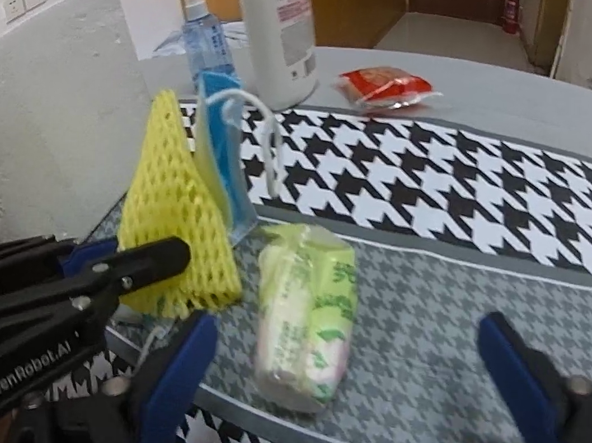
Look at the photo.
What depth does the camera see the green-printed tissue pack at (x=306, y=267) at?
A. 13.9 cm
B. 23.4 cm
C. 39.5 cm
A. 13.9 cm
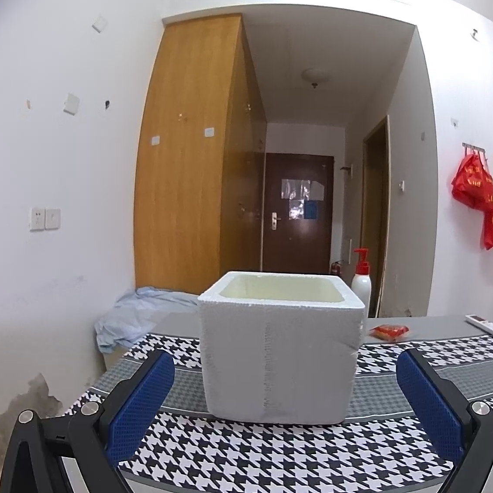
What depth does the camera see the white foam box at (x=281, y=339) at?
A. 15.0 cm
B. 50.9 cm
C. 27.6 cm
C. 27.6 cm
